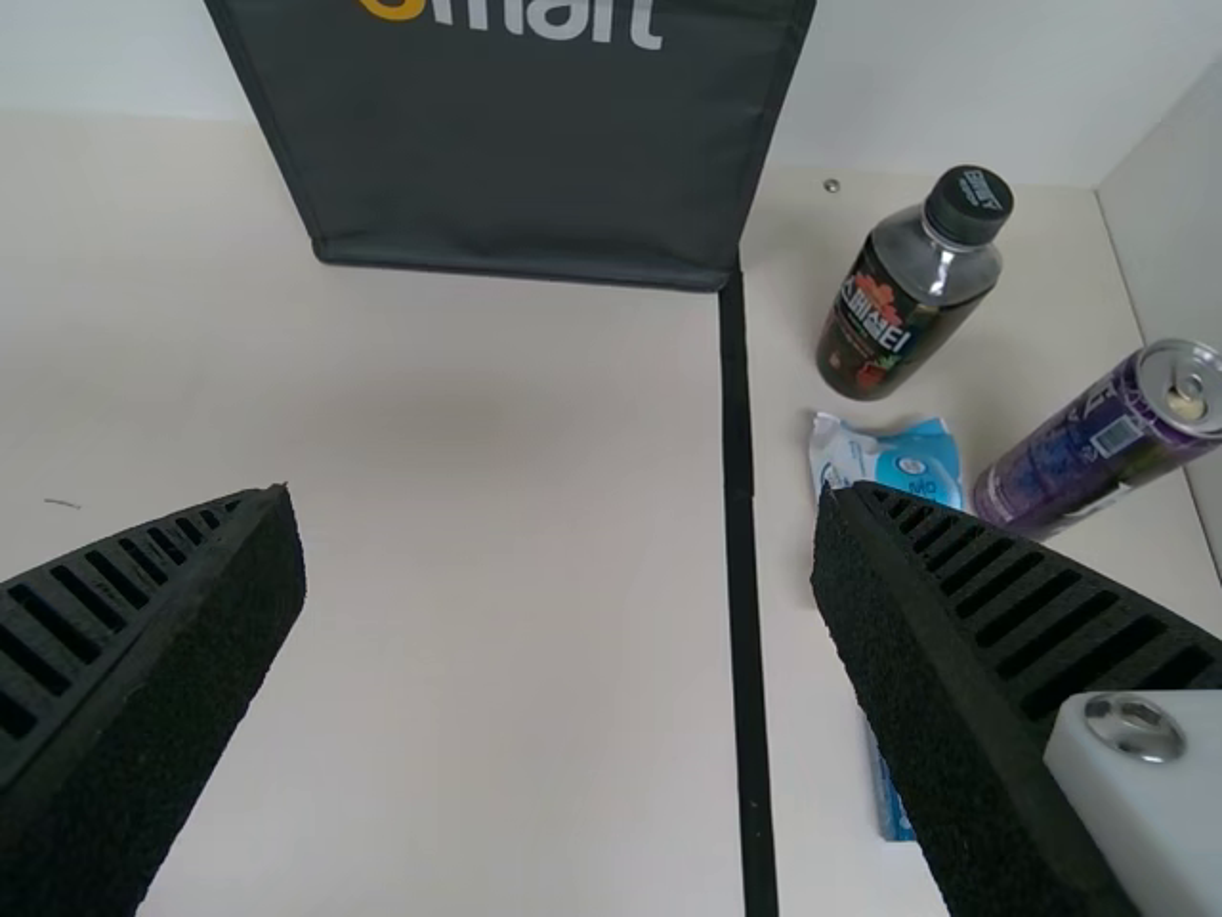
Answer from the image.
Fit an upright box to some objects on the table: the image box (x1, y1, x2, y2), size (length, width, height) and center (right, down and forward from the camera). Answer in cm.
- dark plastic bottle: [817, 166, 1014, 399]; [6.3, 5.6, 16.0]; [17.3, -9.0, 44.5] cm

